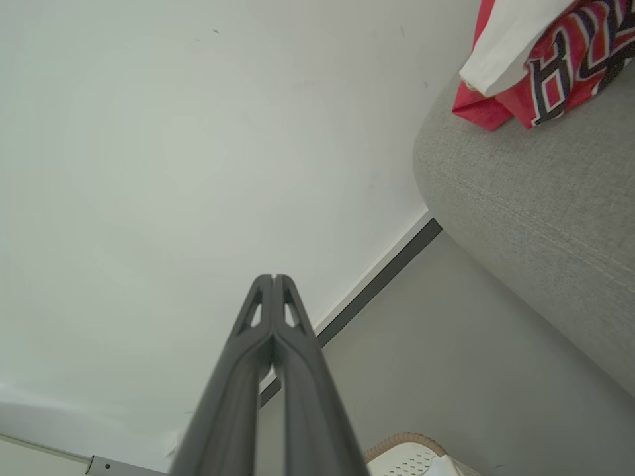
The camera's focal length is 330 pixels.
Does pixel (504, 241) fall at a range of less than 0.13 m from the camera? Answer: No.
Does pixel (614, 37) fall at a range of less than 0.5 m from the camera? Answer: Yes.
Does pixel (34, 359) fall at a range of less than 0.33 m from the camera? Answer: No.
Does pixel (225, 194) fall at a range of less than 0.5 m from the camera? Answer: No.
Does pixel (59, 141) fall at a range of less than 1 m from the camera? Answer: Yes.
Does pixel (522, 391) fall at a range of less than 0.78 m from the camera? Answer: Yes.
